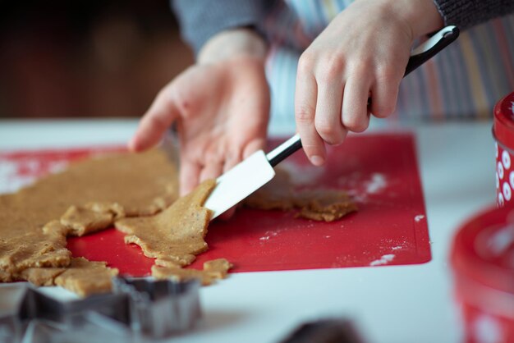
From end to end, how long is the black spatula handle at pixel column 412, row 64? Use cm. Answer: 16.6cm
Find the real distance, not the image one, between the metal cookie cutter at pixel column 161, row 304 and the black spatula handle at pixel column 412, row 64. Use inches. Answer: 10.2in
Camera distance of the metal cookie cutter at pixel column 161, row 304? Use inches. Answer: 25.5in
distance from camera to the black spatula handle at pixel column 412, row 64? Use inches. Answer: 29.9in
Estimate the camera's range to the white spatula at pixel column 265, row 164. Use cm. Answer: 78.5cm
